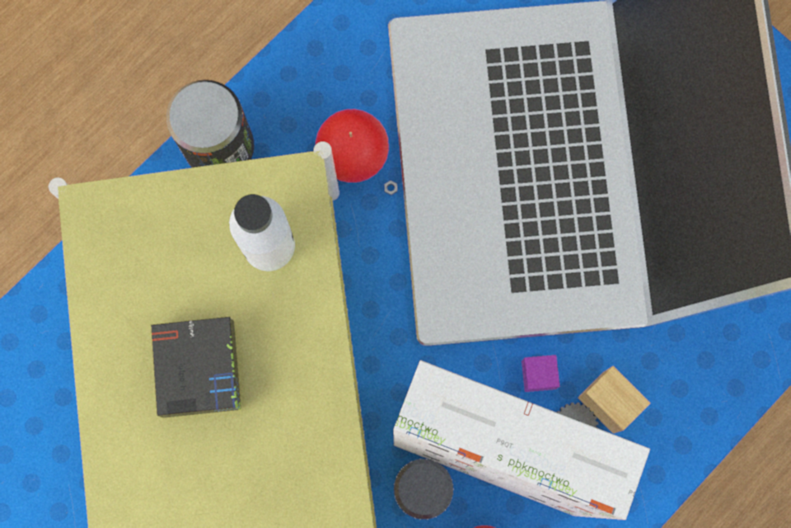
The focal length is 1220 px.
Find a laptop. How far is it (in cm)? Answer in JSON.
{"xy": [590, 165], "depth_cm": 126.6}
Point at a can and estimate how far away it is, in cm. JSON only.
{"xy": [423, 489], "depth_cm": 108.3}
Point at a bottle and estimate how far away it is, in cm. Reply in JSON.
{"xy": [262, 232], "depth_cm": 98.9}
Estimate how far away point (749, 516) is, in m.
2.100
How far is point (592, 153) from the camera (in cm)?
126.8
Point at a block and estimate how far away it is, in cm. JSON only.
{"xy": [614, 400], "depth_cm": 117.6}
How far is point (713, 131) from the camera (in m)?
1.151
